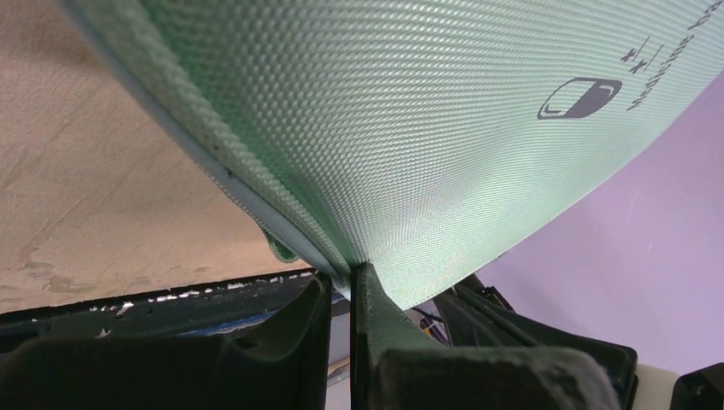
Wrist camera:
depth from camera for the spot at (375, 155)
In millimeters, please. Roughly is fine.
100 mm.
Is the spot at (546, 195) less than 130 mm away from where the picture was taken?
No.
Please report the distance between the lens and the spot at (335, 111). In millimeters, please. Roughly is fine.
85 mm.
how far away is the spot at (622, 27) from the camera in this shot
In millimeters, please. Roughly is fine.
111 mm.
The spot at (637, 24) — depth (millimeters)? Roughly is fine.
112 mm.
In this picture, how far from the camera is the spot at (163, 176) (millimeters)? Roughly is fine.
167 mm.
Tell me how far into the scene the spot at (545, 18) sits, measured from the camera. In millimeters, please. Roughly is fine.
96 mm.
